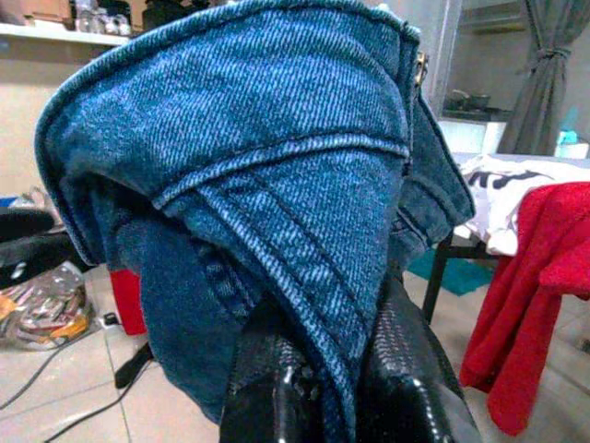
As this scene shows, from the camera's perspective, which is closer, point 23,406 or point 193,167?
point 193,167

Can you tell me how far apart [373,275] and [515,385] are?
0.497 m

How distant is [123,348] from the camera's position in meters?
1.188

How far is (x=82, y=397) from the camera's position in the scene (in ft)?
3.261

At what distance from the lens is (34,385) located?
3.385ft

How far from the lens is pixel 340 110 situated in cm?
7.2

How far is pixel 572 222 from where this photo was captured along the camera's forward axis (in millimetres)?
413

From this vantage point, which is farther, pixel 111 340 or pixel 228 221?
pixel 111 340

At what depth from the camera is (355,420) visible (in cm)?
5.8

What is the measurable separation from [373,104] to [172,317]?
3.16 inches

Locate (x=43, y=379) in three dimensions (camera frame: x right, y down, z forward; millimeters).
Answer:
(-723, 479, 1050)

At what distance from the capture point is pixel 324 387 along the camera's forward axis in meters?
0.058

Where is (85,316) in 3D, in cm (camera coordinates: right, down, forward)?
(-71.2, 34.6, 124.2)

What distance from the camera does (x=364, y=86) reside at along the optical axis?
0.076m

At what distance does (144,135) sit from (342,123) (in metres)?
0.039

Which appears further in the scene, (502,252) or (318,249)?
(502,252)

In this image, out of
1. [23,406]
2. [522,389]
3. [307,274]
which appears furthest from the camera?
[23,406]

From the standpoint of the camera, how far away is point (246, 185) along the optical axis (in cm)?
6.9

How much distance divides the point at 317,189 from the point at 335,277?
1.6cm

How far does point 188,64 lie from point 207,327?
6.9cm

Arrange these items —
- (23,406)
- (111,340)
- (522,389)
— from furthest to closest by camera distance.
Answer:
(111,340), (23,406), (522,389)

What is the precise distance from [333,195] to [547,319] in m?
0.459

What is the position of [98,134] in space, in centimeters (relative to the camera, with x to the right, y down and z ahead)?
(-4.1, -1.7, 7.7)
